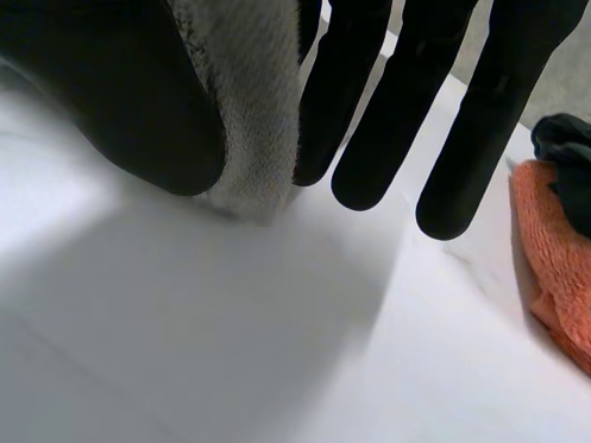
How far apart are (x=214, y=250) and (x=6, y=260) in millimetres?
62

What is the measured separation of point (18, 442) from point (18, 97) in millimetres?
116

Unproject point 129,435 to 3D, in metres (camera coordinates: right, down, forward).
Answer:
(-0.040, 0.051, 0.112)

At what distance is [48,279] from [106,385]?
33 mm

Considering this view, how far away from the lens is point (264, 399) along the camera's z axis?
135mm

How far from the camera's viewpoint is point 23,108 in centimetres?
16.1

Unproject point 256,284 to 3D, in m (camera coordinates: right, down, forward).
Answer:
(-0.013, 0.022, 0.162)

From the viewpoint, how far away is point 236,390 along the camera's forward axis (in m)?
0.133

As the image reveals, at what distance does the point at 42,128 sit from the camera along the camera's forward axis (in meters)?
0.160

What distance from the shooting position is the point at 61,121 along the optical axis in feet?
0.543

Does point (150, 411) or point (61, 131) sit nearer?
point (150, 411)

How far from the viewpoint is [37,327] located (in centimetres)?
11.6

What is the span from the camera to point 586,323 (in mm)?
230

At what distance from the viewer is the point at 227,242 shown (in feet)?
0.548

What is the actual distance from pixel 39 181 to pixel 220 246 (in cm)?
6.1

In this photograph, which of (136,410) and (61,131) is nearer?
(136,410)

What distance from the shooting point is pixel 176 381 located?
0.411 feet

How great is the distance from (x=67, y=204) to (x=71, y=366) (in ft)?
0.172

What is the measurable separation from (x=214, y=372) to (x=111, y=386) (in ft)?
0.093

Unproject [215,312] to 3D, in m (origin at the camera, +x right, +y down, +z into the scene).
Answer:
(-0.025, 0.028, 0.146)

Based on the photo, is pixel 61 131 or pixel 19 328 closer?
pixel 19 328
